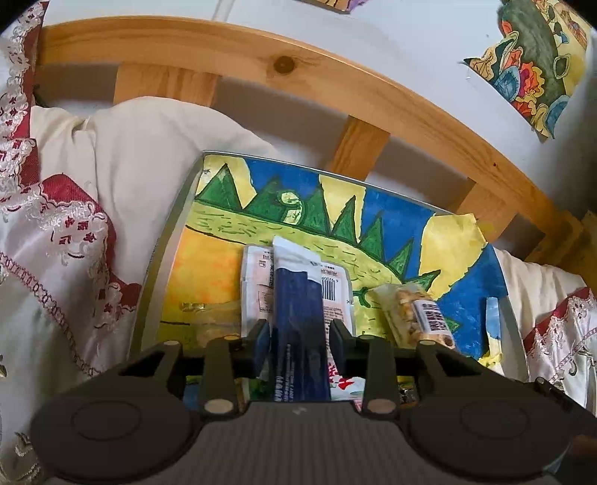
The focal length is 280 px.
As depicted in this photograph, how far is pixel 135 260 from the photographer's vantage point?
0.19 meters

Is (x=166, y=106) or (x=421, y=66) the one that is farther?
(x=421, y=66)

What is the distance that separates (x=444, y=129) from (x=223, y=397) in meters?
0.32

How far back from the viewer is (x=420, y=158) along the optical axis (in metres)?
0.29

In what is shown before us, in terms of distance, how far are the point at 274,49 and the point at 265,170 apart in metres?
0.12

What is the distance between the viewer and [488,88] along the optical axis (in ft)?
0.89

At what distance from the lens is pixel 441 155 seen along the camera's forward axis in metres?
0.28

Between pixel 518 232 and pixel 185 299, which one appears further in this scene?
pixel 518 232

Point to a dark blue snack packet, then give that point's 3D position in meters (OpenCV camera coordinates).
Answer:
(299,325), at (-0.001, 0.041, 0.171)

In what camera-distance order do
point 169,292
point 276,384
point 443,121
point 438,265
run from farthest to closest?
1. point 438,265
2. point 443,121
3. point 169,292
4. point 276,384

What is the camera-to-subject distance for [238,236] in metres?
0.24

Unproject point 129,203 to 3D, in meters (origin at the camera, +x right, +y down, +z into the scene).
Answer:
(-0.136, -0.044, 0.187)

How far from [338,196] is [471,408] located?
0.843ft

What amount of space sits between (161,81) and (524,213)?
528 mm

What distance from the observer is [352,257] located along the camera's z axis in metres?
0.27

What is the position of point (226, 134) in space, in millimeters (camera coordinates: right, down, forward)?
(-72, -123, 246)

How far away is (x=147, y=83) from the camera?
0.691ft

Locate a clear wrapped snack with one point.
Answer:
[209,321]

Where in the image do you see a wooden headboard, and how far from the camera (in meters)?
[336, 86], 0.231 meters

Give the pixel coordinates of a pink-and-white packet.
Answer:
(336, 295)

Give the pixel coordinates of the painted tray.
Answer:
(164, 241)

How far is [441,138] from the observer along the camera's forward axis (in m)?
0.27
